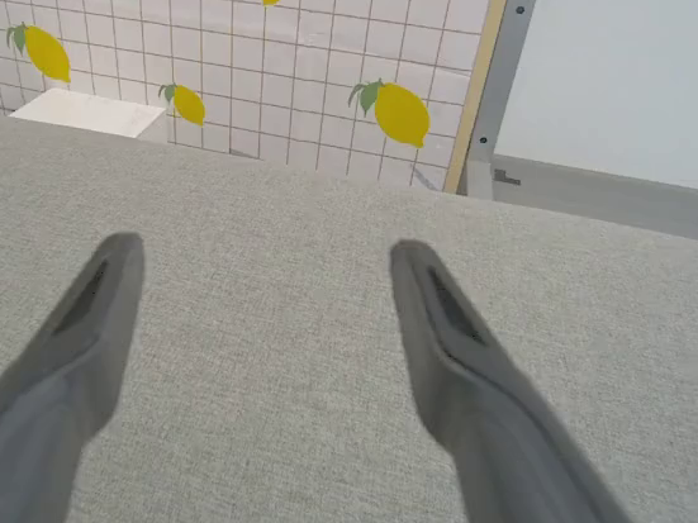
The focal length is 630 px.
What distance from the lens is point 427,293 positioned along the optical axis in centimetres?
9.8

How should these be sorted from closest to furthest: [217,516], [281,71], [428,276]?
[428,276]
[217,516]
[281,71]

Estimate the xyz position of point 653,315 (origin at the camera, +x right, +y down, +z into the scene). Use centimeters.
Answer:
(16.0, 2.8, 36.8)

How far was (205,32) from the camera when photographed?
2.889ft

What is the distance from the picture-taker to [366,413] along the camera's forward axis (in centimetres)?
27.9

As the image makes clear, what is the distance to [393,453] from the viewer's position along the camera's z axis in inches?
10.51

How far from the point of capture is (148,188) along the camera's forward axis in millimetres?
395

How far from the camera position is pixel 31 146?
0.418m

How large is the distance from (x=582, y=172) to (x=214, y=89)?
625 millimetres

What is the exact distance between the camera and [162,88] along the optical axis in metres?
0.949

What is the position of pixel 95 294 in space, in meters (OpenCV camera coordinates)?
(-0.039, 0.005, 0.094)

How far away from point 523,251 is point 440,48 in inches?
20.43

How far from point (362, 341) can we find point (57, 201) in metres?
0.207

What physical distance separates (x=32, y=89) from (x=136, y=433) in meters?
0.946

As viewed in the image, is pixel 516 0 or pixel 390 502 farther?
pixel 516 0

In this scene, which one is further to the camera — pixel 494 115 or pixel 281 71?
pixel 494 115

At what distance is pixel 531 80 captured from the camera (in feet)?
3.374

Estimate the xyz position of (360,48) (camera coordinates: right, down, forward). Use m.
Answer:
(0.018, -0.295, 0.859)

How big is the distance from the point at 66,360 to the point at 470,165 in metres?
1.034

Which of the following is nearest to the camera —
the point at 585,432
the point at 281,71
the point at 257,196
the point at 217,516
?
the point at 217,516

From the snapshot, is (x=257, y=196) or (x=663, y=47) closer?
(x=257, y=196)

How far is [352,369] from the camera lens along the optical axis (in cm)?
29.8

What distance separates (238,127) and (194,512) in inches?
31.57
